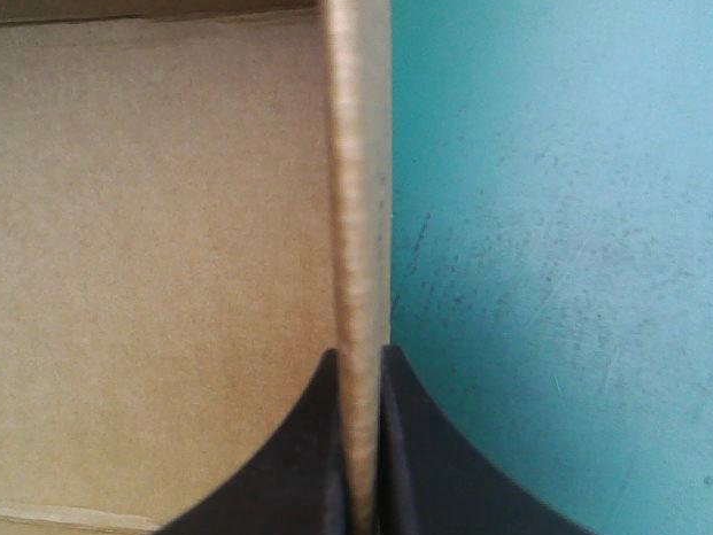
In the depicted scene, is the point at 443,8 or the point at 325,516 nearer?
the point at 325,516

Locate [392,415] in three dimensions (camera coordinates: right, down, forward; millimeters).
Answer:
(6, 23, 91)

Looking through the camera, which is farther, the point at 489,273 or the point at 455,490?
the point at 489,273

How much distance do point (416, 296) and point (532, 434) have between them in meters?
0.097

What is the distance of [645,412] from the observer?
289mm

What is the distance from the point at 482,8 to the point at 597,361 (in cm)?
23.7

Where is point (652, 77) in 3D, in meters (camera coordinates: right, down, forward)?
(0.172, -0.111, 0.328)

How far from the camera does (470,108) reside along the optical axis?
1.180 feet

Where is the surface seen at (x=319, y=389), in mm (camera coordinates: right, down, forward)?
(-6, 21, 99)

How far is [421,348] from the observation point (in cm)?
33.3

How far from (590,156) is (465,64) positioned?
10.2 centimetres

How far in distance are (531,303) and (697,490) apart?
114 millimetres

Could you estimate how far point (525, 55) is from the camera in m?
0.356

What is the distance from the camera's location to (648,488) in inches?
11.06

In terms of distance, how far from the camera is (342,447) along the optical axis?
0.276 ft

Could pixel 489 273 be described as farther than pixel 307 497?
Yes

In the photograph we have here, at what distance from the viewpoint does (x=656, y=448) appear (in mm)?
284

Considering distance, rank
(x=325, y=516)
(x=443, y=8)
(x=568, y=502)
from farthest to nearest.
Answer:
(x=443, y=8) > (x=568, y=502) > (x=325, y=516)

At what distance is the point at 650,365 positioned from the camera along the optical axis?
0.962ft

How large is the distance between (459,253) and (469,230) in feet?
0.050

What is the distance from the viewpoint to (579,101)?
1.111 feet

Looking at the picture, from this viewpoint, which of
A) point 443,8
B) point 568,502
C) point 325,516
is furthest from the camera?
point 443,8

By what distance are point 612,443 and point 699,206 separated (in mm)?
133
